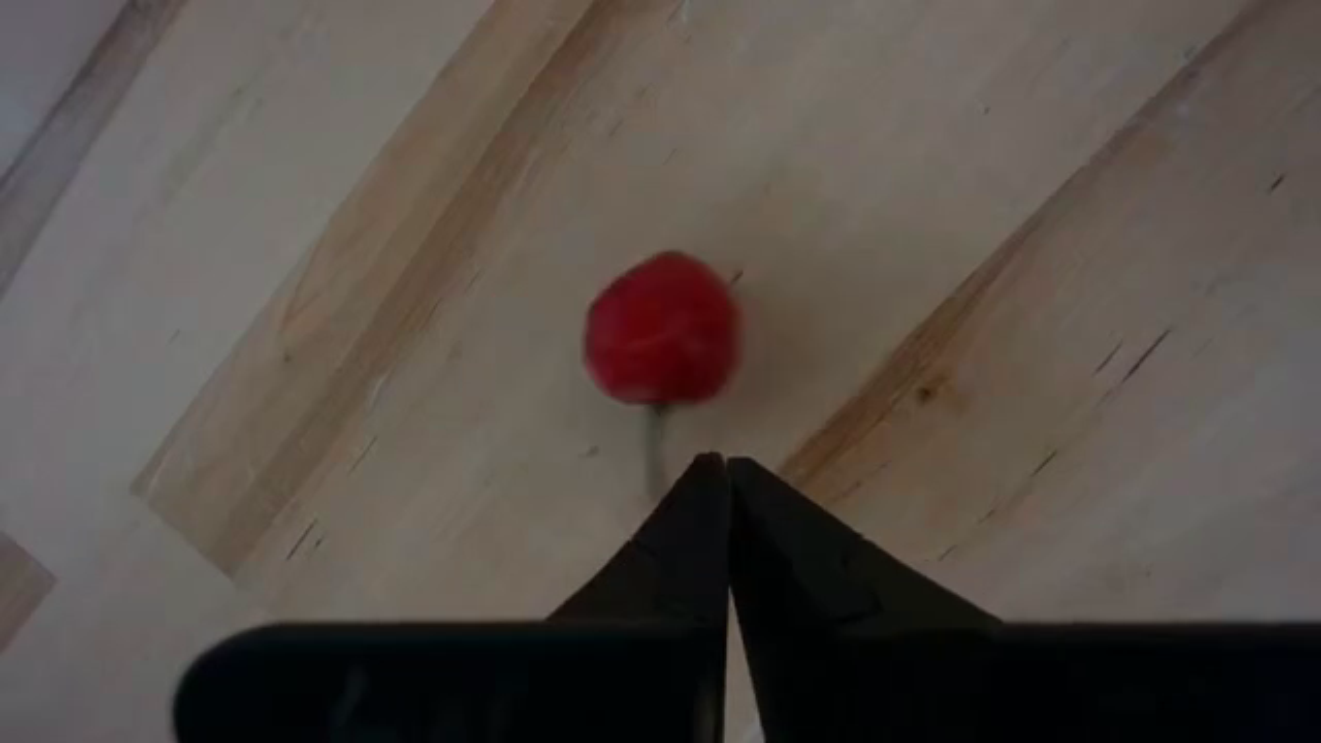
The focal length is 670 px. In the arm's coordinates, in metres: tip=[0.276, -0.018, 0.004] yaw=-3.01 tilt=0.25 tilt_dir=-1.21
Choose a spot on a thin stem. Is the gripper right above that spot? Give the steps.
Thin stem: pixel (657, 444)
Spot straight below the gripper: (724, 471)
Offset right in the image ≈ -0.012 m
Offset up in the image ≈ 0.005 m
Image right, in the arm's axes = (cos(yaw), sin(yaw)) = (cos(-3.01), sin(-3.01)) = (-0.991, -0.131)
Image up, in the arm's axes = (-sin(yaw), cos(yaw)) = (0.131, -0.991)
Move = offset right × image right + offset up × image up = -0.012 × (-0.991, -0.131) + 0.005 × (0.131, -0.991) = (0.013, -0.003) m
Goal = tip + move = (0.276, -0.018) + (0.013, -0.003) = (0.289, -0.021) m
Distance to move = √(0.013² + (-0.003)²) = 0.013 m
Lined up (within 0.02 m)? 0.013 < 0.02, so yes
